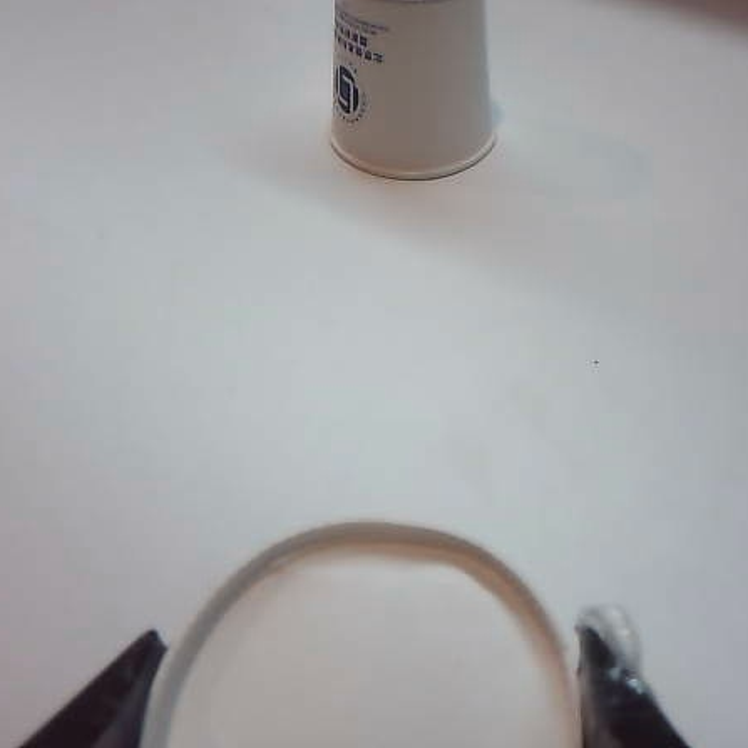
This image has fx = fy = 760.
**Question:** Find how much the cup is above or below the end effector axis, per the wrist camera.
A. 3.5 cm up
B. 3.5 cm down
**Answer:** A

